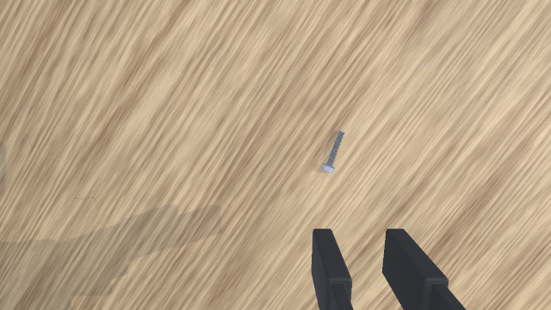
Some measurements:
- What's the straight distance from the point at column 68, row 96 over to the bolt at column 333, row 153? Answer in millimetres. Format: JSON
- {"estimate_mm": 156}
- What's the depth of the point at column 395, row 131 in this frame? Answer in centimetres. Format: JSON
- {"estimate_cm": 19.8}
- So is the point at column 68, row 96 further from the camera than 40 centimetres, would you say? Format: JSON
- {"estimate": false}
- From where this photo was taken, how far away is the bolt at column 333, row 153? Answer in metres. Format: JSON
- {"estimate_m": 0.194}
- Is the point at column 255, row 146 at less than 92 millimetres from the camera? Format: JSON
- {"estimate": false}
